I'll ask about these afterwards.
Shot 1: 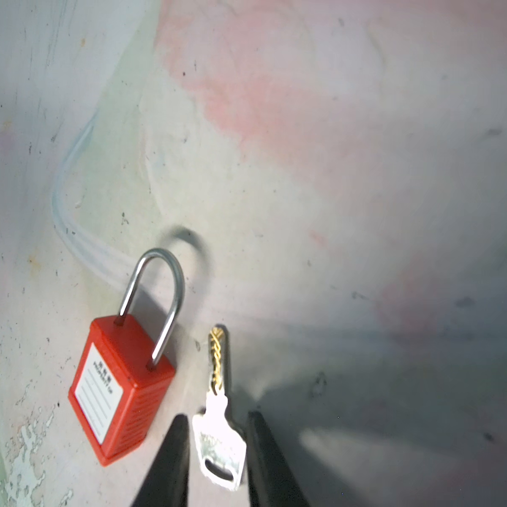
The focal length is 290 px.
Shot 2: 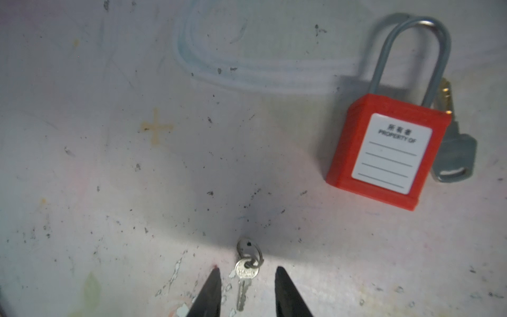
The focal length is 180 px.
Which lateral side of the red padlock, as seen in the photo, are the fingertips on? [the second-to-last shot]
right

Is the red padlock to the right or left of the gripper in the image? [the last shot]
right

